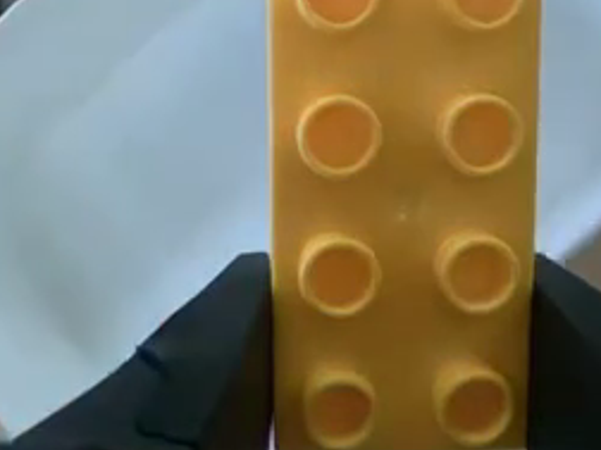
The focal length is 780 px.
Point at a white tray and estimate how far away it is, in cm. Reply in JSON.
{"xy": [34, 189], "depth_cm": 25.1}
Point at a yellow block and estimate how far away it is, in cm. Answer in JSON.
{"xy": [404, 1], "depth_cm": 8.9}
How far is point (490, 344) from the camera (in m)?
0.092
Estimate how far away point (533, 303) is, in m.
0.091
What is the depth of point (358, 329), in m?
0.092
